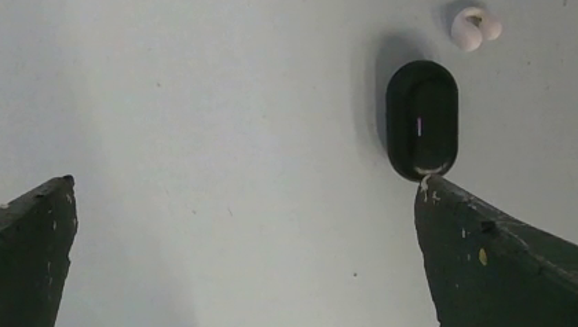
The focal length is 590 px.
distance the earbuds near (x=475, y=28) and the black charging case near (x=421, y=121)
A rough figure will do. 0.07 meters
Does the gap between the lens and pixel (x=355, y=162) exceed 0.6 meters? True or false? false
What's the distance to the earbuds near (x=475, y=28) from the camera position? A rough figure will do. 0.33 meters
What's the distance between pixel (x=355, y=162) and pixel (x=176, y=79)? A rough figure will do. 0.11 meters
I'd like to know the distance between pixel (x=457, y=228) and pixel (x=59, y=249). A rough figure will do. 0.09 meters
Between the black charging case near (x=421, y=121) and pixel (x=457, y=228), which is further from where the shot was taken? the black charging case near (x=421, y=121)
Measure the straight-line distance from pixel (x=154, y=73) to pixel (x=119, y=307). A rough figure will do. 0.13 meters
Less than 0.22 meters between the lens and pixel (x=405, y=294)? True or false? false
